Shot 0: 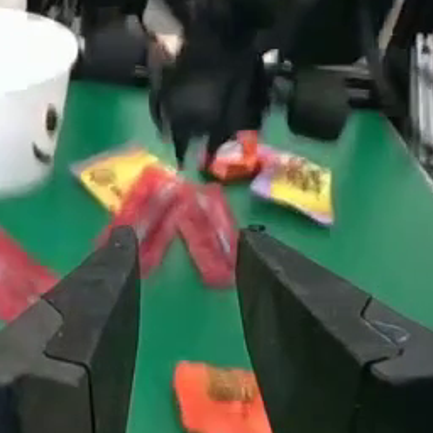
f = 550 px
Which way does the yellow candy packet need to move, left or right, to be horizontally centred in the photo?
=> left
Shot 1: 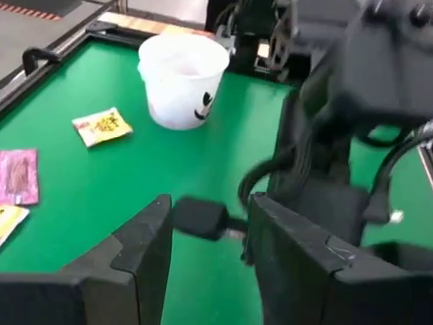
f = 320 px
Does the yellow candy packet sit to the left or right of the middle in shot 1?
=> left
